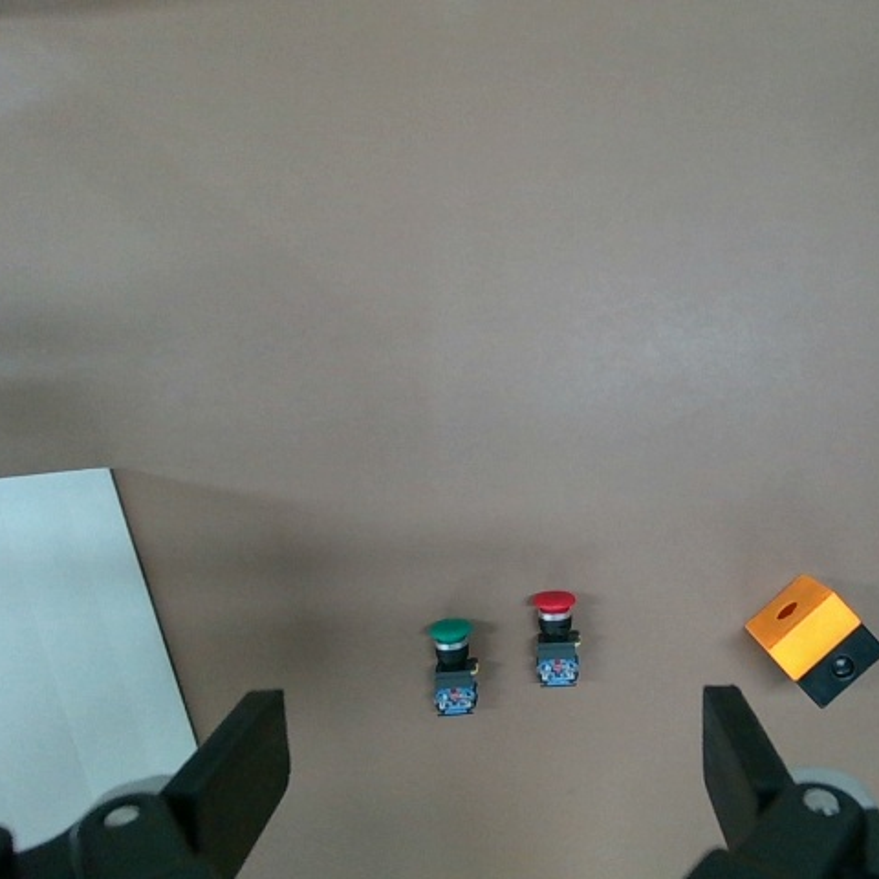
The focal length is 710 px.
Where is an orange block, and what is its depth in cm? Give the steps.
Location: (806, 621)
Edge pixels: (769, 654), (836, 594)
Size in the image = sqrt((836 - 769)^2 + (654 - 594)^2) = 90 px
Actual size: about 7.1 cm
Depth = focal length * actual size / size in the image = 710 * 7.1 / 90 = 56.0 cm
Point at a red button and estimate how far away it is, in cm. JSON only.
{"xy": [550, 603], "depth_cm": 61.2}
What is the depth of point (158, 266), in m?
0.636
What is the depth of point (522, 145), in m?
0.624
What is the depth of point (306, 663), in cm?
64.8
